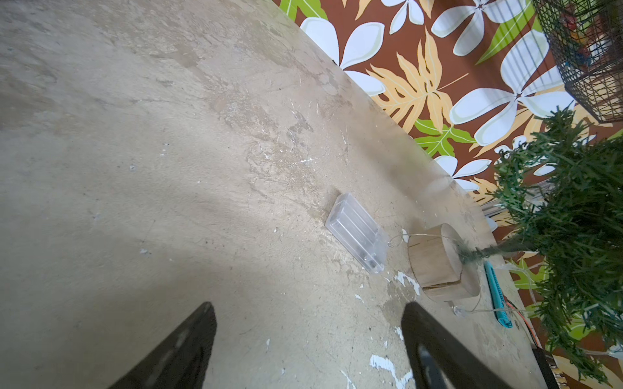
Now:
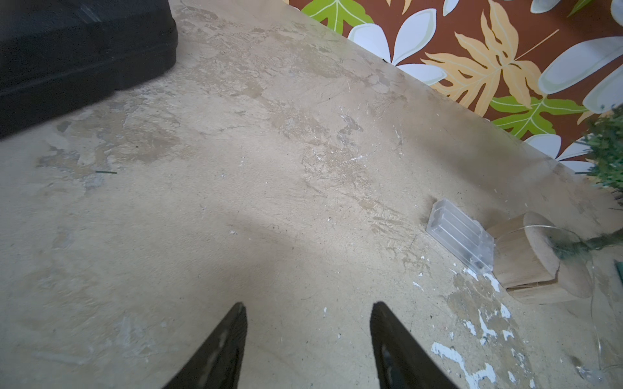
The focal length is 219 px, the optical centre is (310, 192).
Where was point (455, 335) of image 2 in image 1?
[388, 344]
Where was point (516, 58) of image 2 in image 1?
[438, 89]
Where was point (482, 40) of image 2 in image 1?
[416, 66]
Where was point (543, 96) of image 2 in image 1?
[451, 125]
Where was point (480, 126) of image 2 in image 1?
[406, 142]
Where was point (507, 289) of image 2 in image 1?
[424, 289]
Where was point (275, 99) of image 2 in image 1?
[216, 75]
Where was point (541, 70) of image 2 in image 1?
[453, 103]
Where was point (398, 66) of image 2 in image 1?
[346, 71]
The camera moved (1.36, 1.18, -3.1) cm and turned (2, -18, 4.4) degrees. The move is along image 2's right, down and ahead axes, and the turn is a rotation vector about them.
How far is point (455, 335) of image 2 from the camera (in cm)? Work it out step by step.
Same point in image 1: (388, 344)
Lens distortion: small, but non-square pixels can throw off triangulation
Depth by eye ≈ 20.8 cm
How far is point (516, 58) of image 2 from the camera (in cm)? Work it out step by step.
Same point in image 1: (438, 89)
Lens distortion: small, but non-square pixels can throw off triangulation
Depth by eye ≈ 43.3 cm
